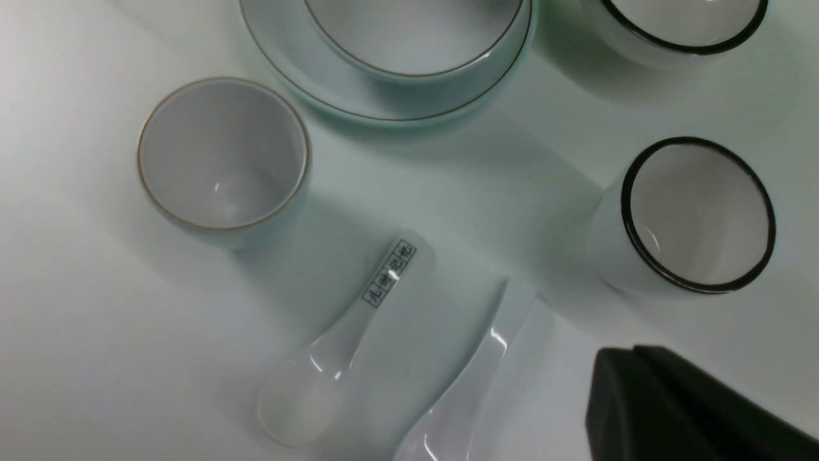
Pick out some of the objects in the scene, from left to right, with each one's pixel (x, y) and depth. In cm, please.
white bowl: [225, 159]; 33.1 cm
white plate: [283, 30]; 35.7 cm
white spoon: [304, 394]; 30.6 cm
white bowl: [402, 41]; 36.6 cm
white spoon: [445, 432]; 31.2 cm
white cup with black rim: [688, 218]; 31.5 cm

